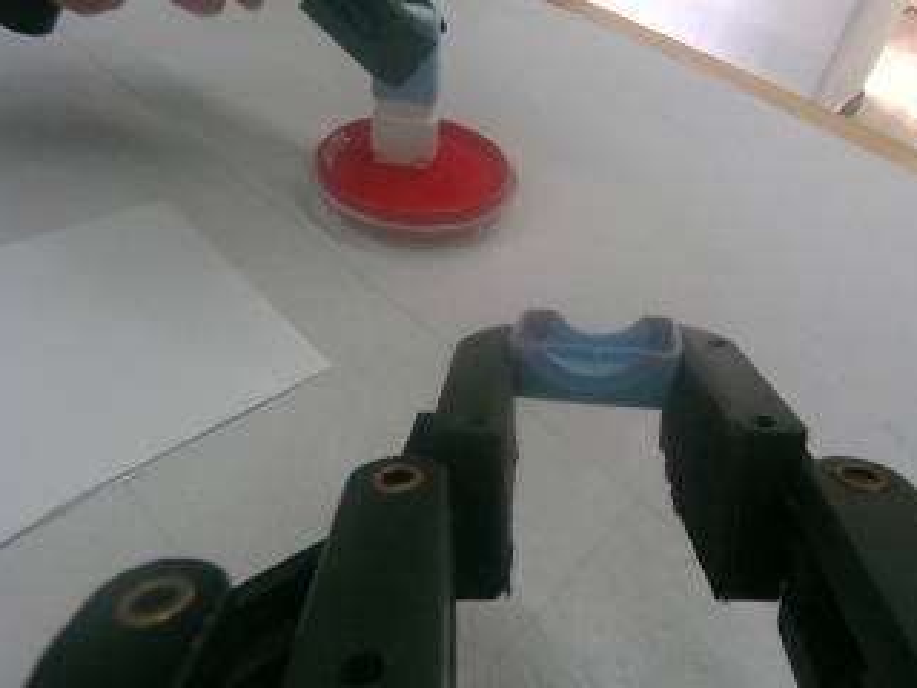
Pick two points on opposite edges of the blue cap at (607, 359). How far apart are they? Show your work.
Actual size ~ 2.3 cm
Opposite edges: (510, 354), (679, 364)
Size in the image = sqrt((679 - 510)**2 + (364 - 354)**2) = 169 px
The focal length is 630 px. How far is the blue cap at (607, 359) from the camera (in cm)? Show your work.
Depth = focal length * actual size / size in the image = 630 * 2.3 / 169 = 8.6 cm
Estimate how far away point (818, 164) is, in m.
0.335
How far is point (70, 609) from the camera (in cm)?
12.8
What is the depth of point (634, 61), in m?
0.396
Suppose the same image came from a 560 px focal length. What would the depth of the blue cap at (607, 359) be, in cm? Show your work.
Depth = focal length * actual size / size in the image = 560 * 2.3 / 169 = 7.6 cm
